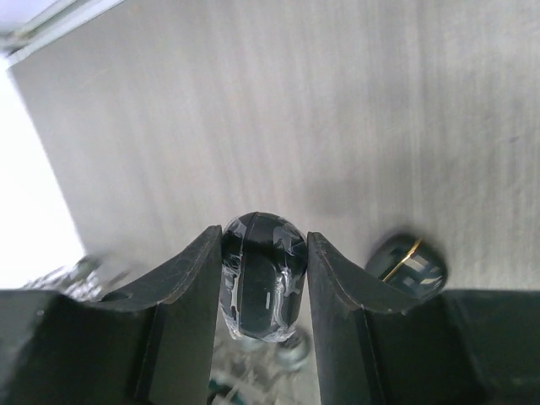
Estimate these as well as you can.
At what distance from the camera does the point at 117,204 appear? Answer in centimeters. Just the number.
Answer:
42.3
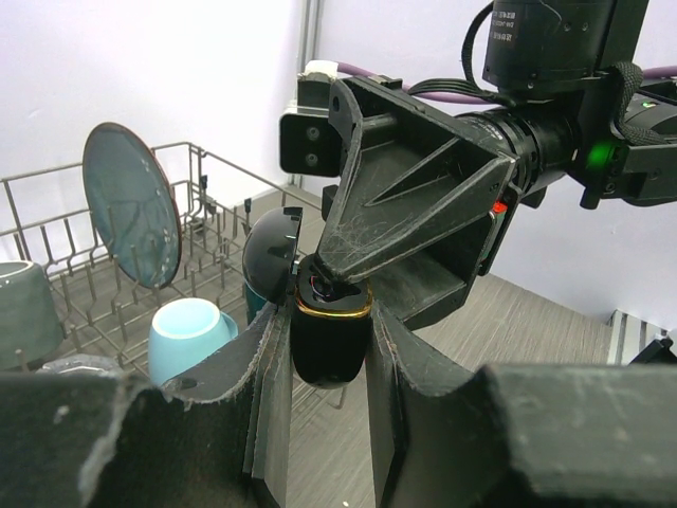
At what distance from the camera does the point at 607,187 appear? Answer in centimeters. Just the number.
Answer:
22.7
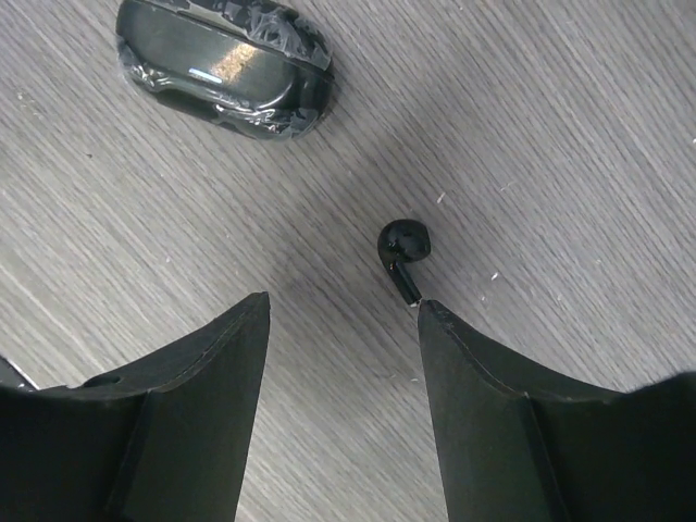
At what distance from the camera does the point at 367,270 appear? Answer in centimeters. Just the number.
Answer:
15.4
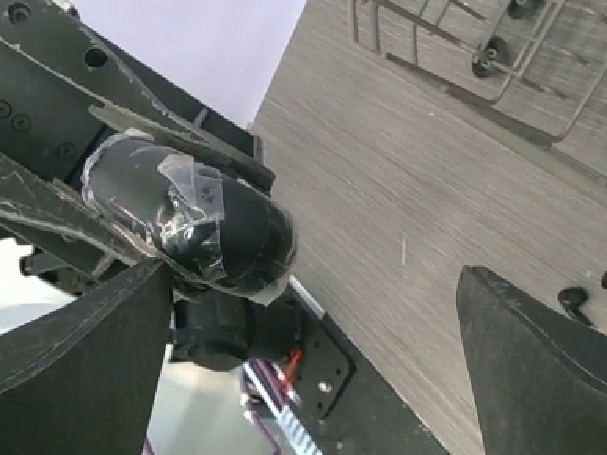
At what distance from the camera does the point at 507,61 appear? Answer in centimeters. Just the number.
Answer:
47.5
